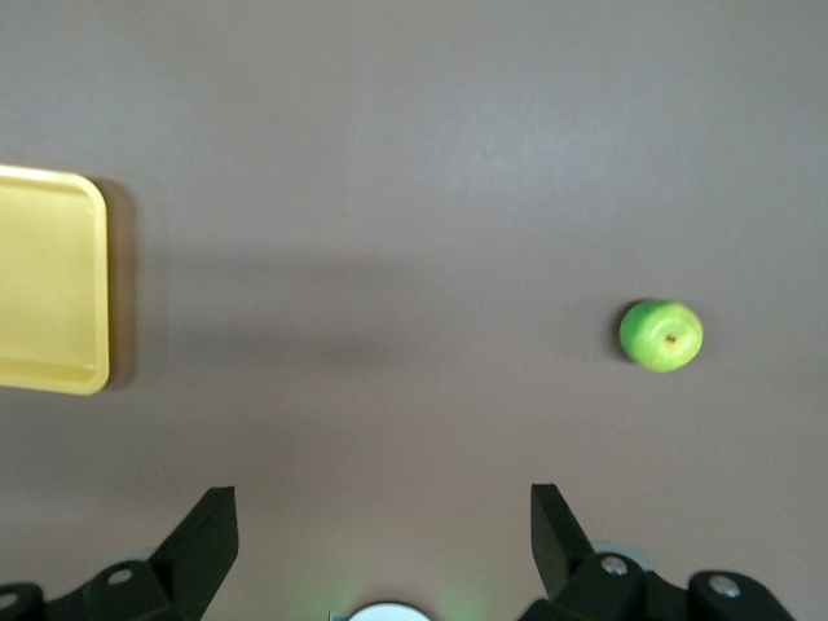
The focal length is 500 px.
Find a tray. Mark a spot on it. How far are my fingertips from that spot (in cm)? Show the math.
Where the fingertips would meet: at (384, 494), depth ≈ 16.4 cm
Tray: at (53, 212), depth ≈ 59.2 cm
Ahead = object depth - fingertip depth = 59.2 - 16.4 = 42.8 cm
Right of the fingertips ≈ -42.4 cm
Down from the fingertips ≈ -17.9 cm
Distance = sqrt(ahead^2 + right^2 + down^2) = sqrt(42.8^2 + (-42.4)^2 + (-17.9)^2) = 62.8 cm
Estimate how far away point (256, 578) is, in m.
0.700
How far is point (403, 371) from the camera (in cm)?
62.3
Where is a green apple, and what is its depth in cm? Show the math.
Position in the image: (663, 335)
Opposite edges: (641, 363), (681, 304)
Size in the image = sqrt((681 - 641)^2 + (363 - 304)^2) = 71 px
Physical size ≈ 7.6 cm
Depth = focal length * physical size / size in the image = 500 * 7.6 / 71 = 53.5 cm
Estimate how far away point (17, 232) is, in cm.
60.0
